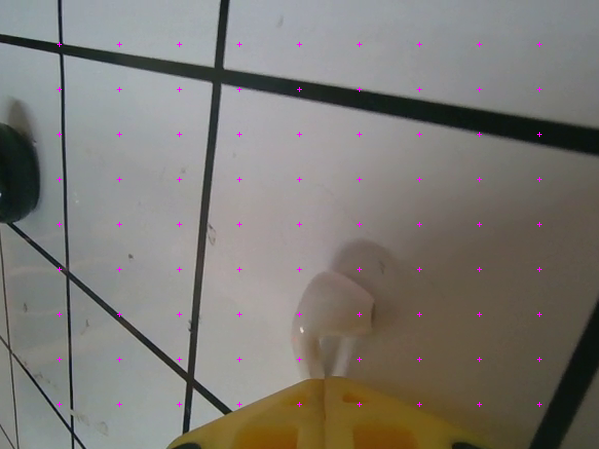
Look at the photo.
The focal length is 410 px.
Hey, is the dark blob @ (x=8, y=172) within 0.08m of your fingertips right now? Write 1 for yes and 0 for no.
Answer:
0
